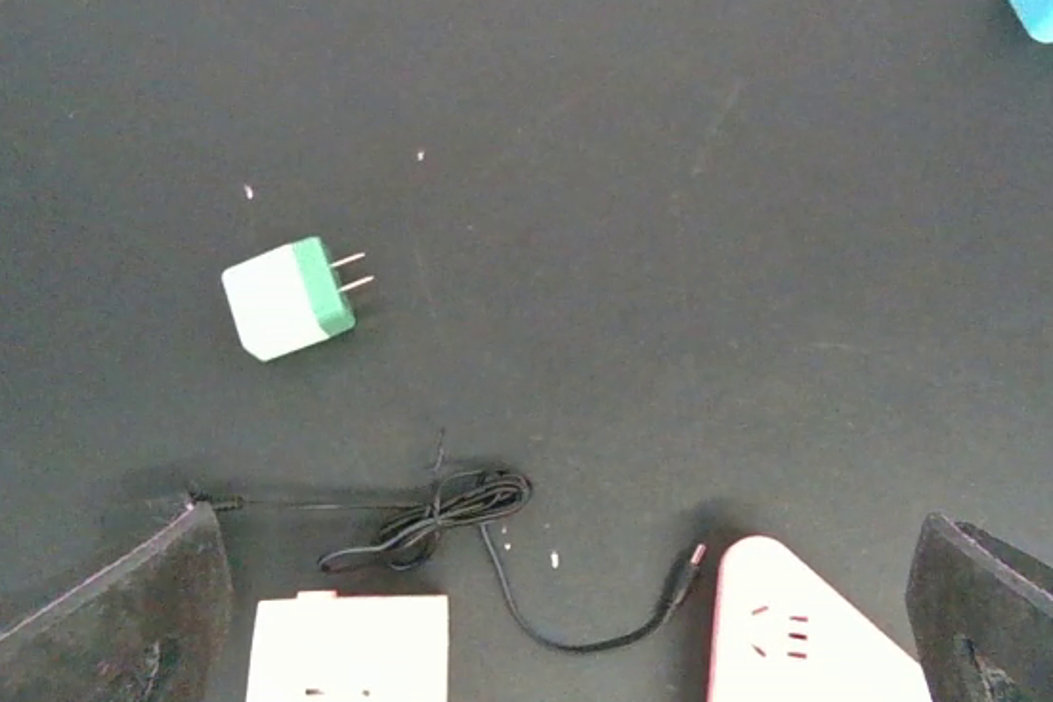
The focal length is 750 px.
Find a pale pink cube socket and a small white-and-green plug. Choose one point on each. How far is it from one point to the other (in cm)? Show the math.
Pale pink cube socket: at (344, 672), depth ~ 24.3 cm
Small white-and-green plug: at (293, 297), depth ~ 32.0 cm
Difference in the image plane ~ 13.0 cm
Depth difference = 32.0 - 24.3 = 7.7 cm
Distance = sqrt(difference in the image plane**2 + depth difference**2) = sqrt(13.0**2 + 7.7**2) = 15.1 cm
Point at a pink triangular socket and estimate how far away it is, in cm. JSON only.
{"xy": [813, 658], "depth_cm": 27.0}
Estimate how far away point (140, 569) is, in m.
0.08
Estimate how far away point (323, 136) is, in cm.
38.1
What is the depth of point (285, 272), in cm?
32.4
